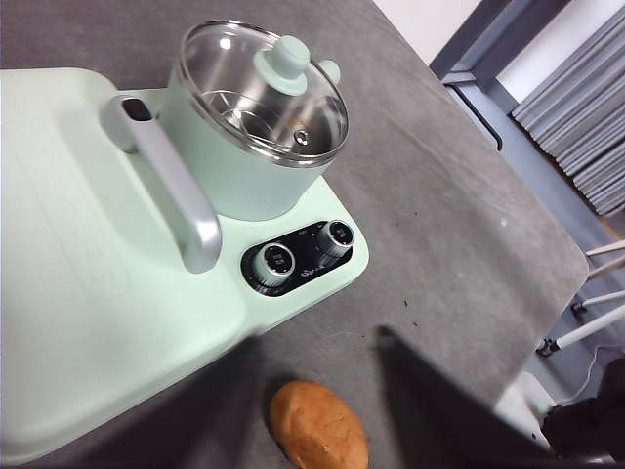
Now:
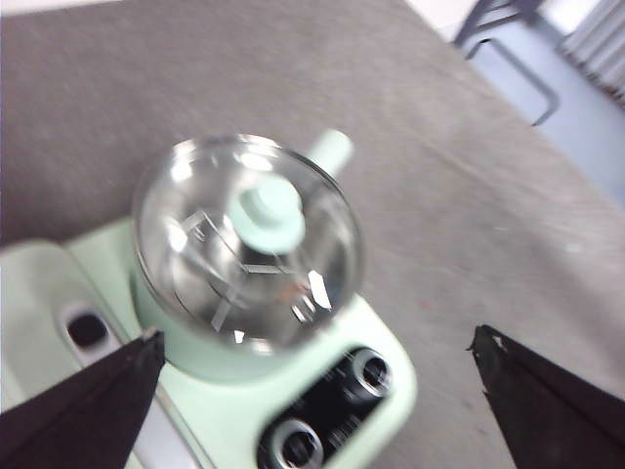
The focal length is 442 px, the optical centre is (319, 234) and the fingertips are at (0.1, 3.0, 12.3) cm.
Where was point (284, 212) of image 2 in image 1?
[300, 61]
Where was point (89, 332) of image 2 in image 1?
[138, 111]
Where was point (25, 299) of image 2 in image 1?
[78, 98]
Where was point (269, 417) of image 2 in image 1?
[255, 241]
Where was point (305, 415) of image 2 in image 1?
[285, 244]
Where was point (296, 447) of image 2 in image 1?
[276, 255]
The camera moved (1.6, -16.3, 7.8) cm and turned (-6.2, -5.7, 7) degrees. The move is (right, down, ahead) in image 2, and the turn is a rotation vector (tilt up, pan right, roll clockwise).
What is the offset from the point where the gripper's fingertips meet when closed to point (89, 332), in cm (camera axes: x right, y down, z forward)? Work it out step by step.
Same point in image 1: (138, 111)
Lens distortion: small
Without the rotation = (138, 111) rotated by (6.2, 5.7, -7) degrees = (166, 84)
Shift in y = 84 - 332 = -248 px
Pixels from centre = 84 - 234 = -150 px
Depth = (focal length * move down - pixels from centre * move ahead) / shift = (442 * (-16.3) - (-150) * 7.8) / (-248) = (-7204.6 - (-1170)) / (-248) = -6034.6 / (-248) = 24.3 cm
Right of the camera = (x - centre x) * depth / focal length = (89 - 319) * 24.3 / 442 = -12.6 cm
Down from the camera = (y - centre y) * depth / focal length = (332 - 234) * 24.3 / 442 = 5.4 cm
From the fingertips = (right, down, depth) - fingertips = (-12.6, 5.4, 24.3) - (0.1, 3.0, 12.3) = (-12.7, 2.4, 12.0) cm
Would closing now pinch that exact spot? no
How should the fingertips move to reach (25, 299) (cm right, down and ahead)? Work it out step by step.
Same point in image 1: (78, 98)
Lens distortion: small
Without the rotation = (78, 98) rotated by (6.2, 5.7, -7) degrees = (108, 80)
Shift in y = 80 - 299 = -219 px
Pixels from centre = 80 - 234 = -154 px
Depth = (focal length * move down - pixels from centre * move ahead) / shift = (442 * (-16.3) - (-154) * 7.8) / (-219) = (-7204.6 - (-1201.2)) / (-219) = -6003.4 / (-219) = 27.4 cm
Right of the camera = (x - centre x) * depth / focal length = (25 - 319) * 27.4 / 442 = -18.2 cm
Down from the camera = (y - centre y) * depth / focal length = (299 - 234) * 27.4 / 442 = 4.0 cm
From the fingertips = (right, down, depth) - fingertips = (-18.2, 4.0, 27.4) - (0.1, 3.0, 12.3) = (-18.3, 1.0, 15.1) cm
Would closing now pinch that exact spot? no
